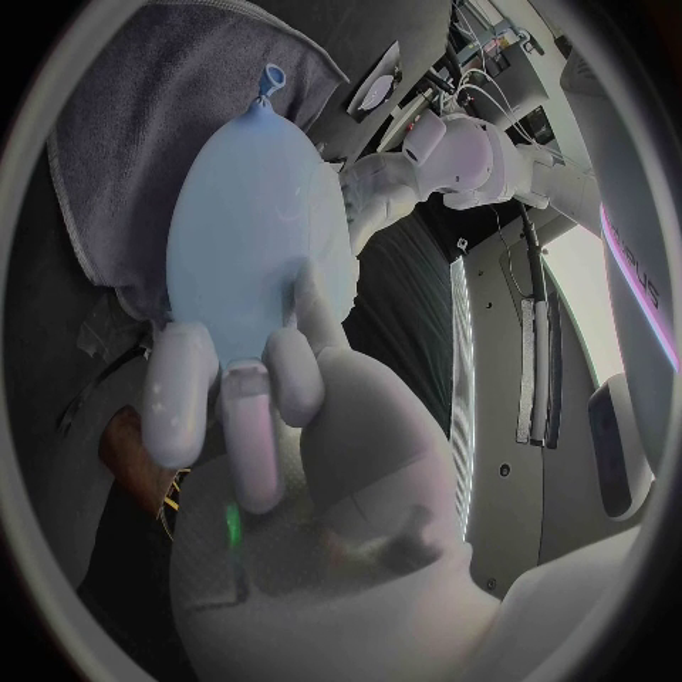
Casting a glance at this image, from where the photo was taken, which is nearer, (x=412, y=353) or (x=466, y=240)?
(x=412, y=353)

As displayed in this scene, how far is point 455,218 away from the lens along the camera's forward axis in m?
1.938

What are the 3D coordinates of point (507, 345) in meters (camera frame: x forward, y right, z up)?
(1.225, 1.452, -0.034)

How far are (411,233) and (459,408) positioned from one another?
142.3cm

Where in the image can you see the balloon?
(249, 226)

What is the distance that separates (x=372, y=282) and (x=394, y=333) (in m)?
0.303

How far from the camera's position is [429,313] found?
61.98 inches

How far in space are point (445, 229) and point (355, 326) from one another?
2006 mm

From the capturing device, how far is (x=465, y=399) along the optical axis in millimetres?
1384

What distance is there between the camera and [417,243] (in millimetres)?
1786

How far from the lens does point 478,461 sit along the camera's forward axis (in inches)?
42.03

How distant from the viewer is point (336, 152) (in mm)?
362

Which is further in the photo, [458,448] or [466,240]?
[466,240]

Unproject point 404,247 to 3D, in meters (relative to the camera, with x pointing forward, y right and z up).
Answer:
(1.586, 0.620, 0.673)

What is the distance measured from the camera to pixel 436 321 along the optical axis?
1.614 metres

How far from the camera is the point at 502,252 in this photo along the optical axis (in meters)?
1.586

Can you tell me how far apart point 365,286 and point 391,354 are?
14.81 inches
